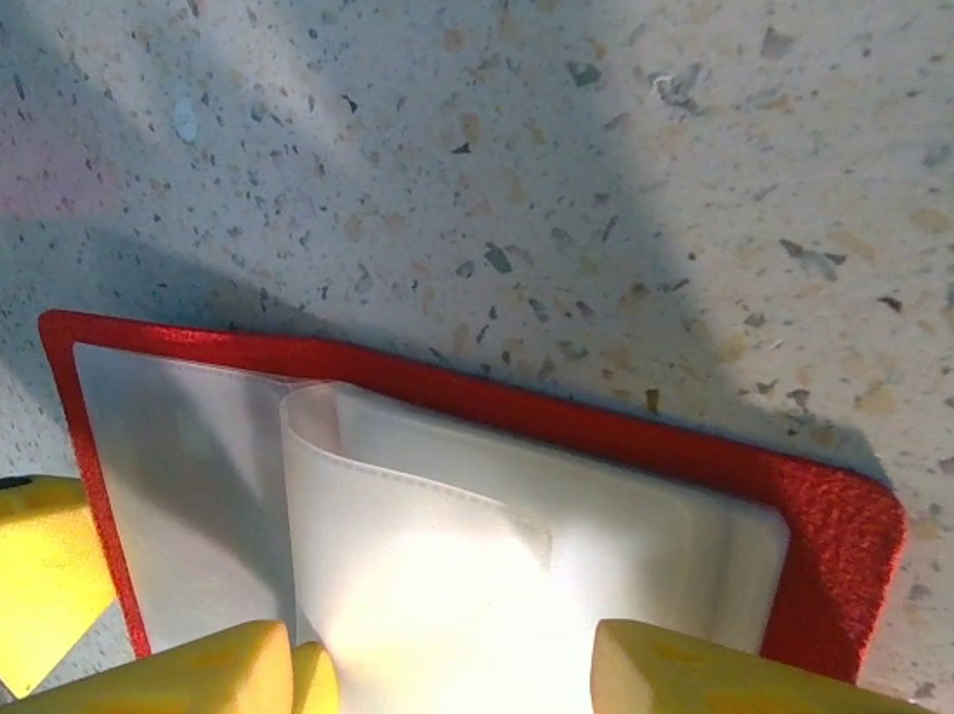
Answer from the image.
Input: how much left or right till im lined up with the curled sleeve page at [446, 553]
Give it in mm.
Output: right by 1 millimeter
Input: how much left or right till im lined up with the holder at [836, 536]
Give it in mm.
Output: right by 47 millimeters
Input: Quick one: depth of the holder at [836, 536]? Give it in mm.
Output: ~80 millimeters
